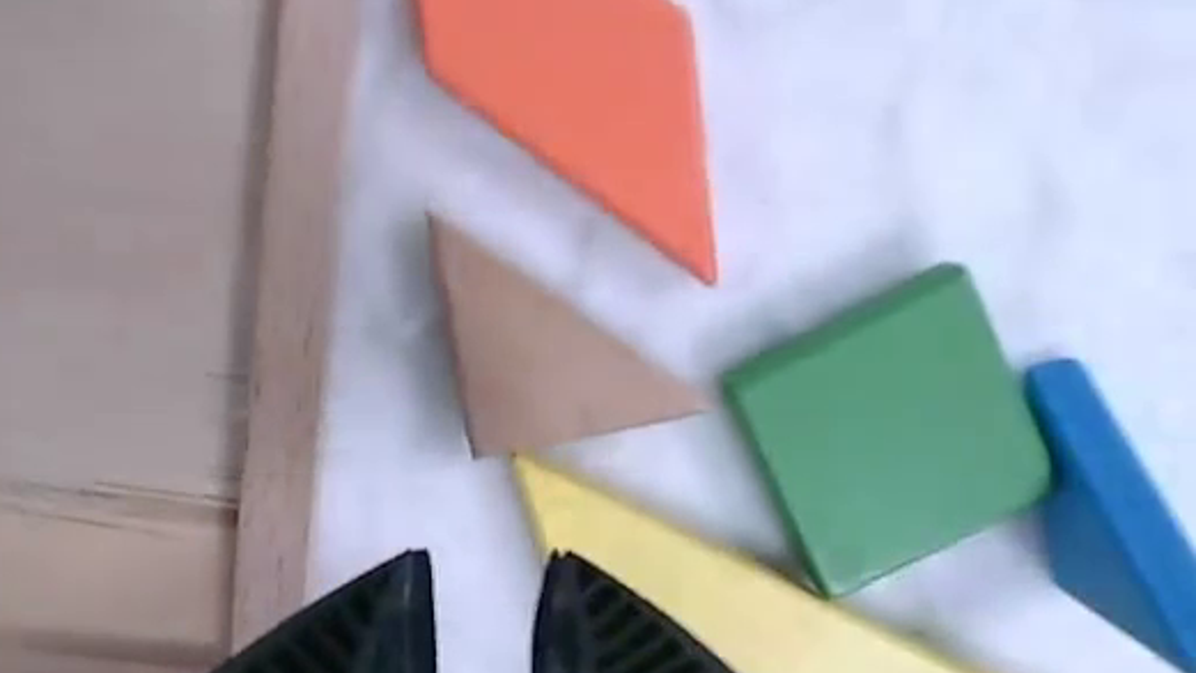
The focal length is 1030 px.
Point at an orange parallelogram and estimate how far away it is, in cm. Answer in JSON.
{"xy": [565, 58], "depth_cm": 13.4}
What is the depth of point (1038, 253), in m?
0.15
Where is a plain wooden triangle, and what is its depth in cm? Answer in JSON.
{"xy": [531, 357], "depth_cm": 14.3}
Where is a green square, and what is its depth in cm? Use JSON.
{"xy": [887, 426], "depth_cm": 14.2}
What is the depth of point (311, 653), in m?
0.11
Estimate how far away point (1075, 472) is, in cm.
14.0
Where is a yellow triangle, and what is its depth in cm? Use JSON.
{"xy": [806, 630], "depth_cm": 15.1}
